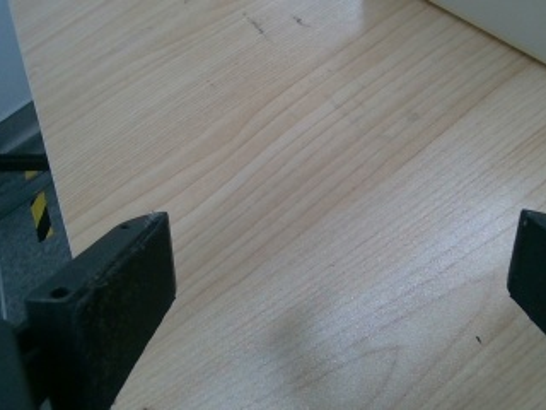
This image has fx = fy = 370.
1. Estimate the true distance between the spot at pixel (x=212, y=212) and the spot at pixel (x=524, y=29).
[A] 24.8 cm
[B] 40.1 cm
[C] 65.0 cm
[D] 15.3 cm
D
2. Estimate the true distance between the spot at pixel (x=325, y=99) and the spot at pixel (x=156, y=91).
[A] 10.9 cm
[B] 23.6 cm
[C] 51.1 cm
A
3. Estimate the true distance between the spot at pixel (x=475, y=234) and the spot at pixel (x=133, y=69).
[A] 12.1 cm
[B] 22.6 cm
B
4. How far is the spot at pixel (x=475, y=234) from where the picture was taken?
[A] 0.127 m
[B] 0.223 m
A
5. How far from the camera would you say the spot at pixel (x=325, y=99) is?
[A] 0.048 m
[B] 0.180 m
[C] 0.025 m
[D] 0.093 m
B
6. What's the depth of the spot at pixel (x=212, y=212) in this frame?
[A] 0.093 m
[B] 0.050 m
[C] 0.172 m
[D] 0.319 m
C
